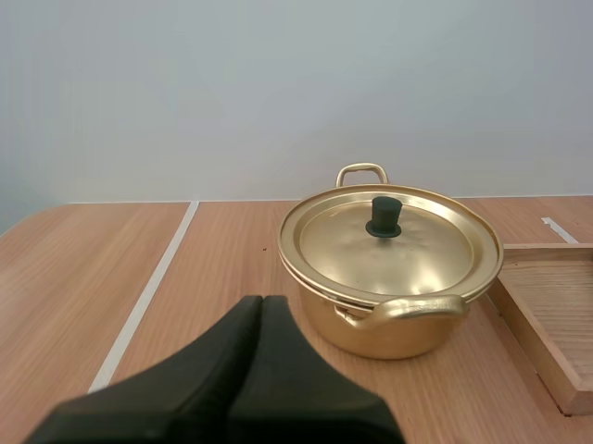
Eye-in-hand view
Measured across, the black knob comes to two centimetres.
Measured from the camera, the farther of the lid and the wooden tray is the wooden tray.
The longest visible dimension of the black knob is three centimetres.
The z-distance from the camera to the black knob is twenty-seven centimetres.
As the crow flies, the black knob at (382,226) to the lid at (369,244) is two centimetres.
